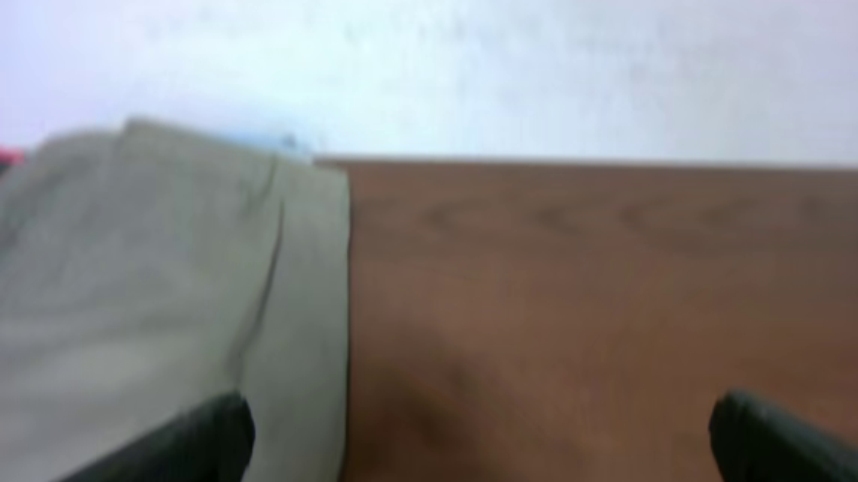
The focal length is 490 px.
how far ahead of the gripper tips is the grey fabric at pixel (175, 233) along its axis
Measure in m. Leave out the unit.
0.258

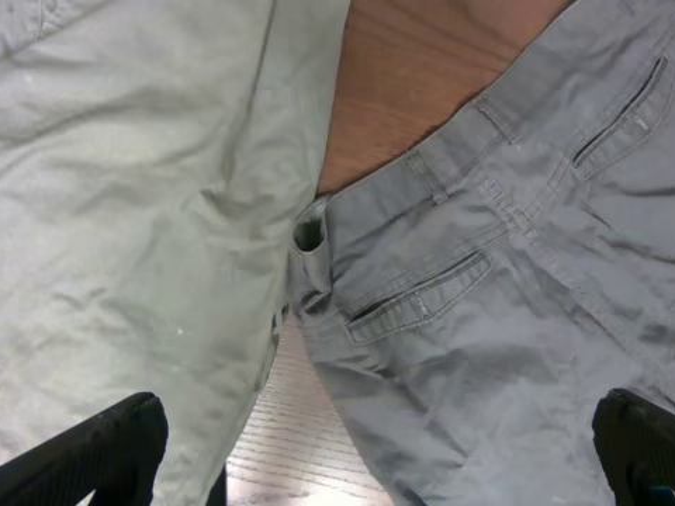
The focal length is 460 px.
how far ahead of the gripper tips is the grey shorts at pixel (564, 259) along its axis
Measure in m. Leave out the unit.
0.285

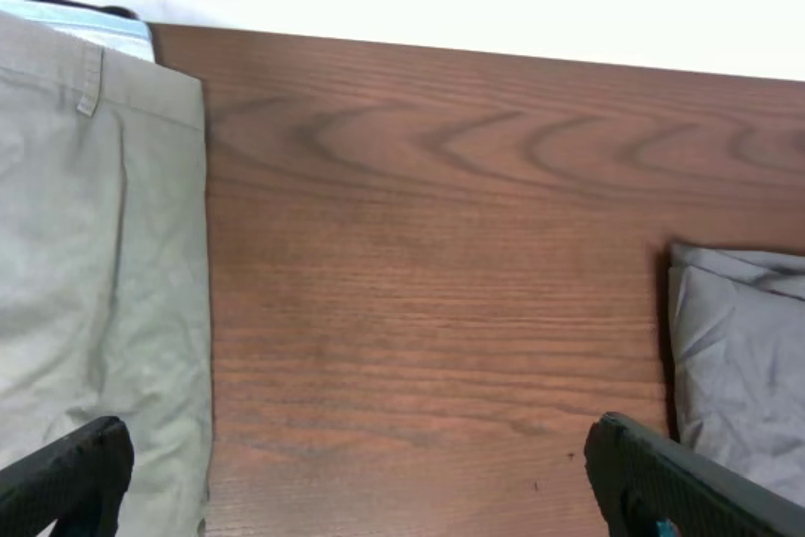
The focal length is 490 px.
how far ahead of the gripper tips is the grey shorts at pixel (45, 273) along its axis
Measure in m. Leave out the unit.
0.194

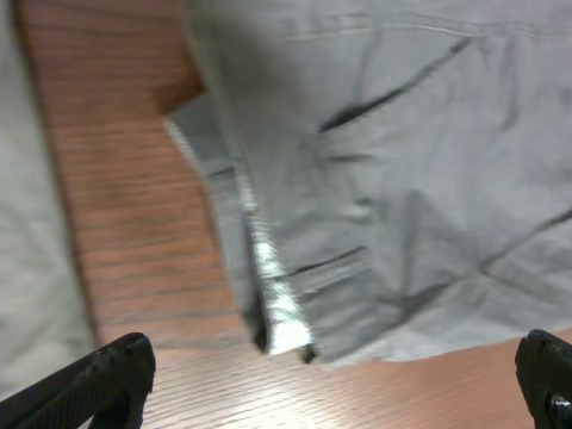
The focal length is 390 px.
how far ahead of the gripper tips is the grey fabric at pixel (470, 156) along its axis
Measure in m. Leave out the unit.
0.220

